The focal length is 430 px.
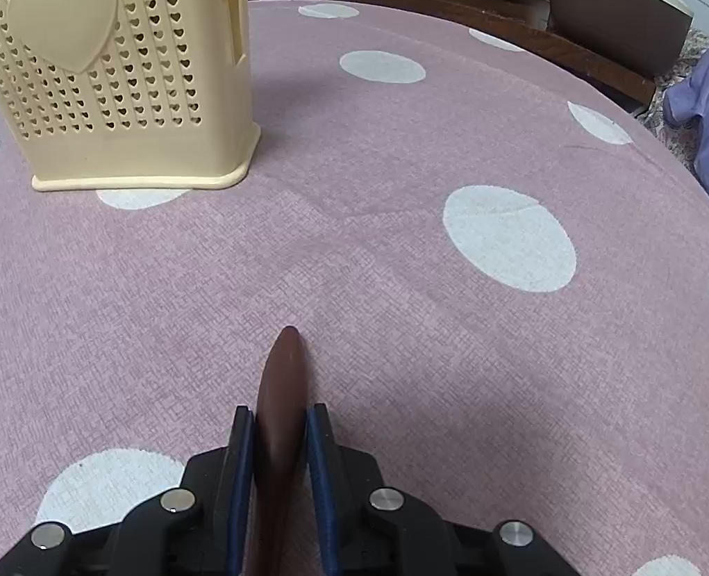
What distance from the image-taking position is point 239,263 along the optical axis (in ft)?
0.543

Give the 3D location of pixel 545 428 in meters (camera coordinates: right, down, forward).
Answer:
(0.068, 0.046, 0.132)

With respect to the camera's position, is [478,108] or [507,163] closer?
[507,163]

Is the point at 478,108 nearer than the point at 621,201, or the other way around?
the point at 621,201

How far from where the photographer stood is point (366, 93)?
0.271m

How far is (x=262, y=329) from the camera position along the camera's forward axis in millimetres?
147

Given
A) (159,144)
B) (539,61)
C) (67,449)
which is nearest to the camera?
(67,449)

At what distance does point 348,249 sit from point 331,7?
40.5cm

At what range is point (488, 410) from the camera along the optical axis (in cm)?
13.5

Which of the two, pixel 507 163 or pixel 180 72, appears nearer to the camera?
pixel 180 72

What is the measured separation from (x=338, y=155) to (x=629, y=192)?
0.621ft

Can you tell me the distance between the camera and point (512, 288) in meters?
0.170

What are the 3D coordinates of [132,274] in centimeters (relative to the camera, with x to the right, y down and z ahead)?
(-8.9, -0.6, 15.7)

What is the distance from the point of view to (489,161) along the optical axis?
228mm

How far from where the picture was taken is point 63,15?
4.53 inches

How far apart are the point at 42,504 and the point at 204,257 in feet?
0.375

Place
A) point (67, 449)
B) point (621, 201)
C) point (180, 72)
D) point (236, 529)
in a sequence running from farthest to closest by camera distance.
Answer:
point (621, 201), point (180, 72), point (67, 449), point (236, 529)

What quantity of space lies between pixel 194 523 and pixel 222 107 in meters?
0.161

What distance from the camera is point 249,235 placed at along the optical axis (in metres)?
0.175

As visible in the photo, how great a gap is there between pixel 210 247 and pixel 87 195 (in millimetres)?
87

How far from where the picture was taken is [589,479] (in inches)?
4.74

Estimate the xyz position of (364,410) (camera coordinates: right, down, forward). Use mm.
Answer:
(4, 38, 131)

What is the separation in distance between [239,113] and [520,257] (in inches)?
5.73
